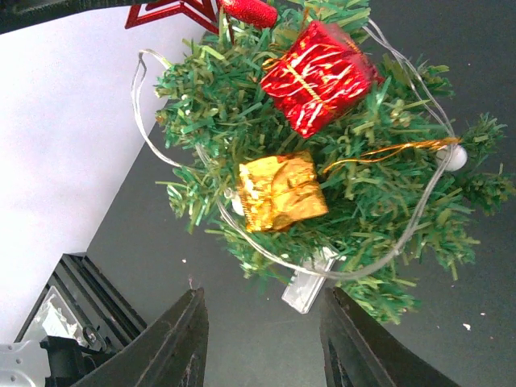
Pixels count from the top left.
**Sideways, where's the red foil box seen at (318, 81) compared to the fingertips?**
right 20mm

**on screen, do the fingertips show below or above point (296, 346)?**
above

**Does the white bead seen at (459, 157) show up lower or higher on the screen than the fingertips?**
higher

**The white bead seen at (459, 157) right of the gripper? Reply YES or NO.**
YES

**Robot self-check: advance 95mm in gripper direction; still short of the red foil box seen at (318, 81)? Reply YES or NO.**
NO

